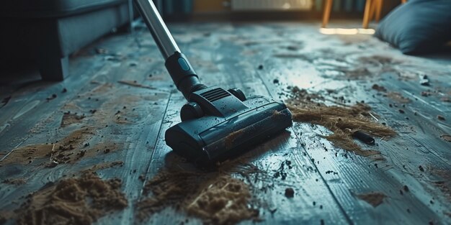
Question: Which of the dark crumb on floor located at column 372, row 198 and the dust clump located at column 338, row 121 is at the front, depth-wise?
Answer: the dark crumb on floor

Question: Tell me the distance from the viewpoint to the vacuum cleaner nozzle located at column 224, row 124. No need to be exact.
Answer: I'd say 1065 mm.

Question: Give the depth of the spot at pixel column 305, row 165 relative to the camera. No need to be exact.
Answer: It's 1055 mm away.

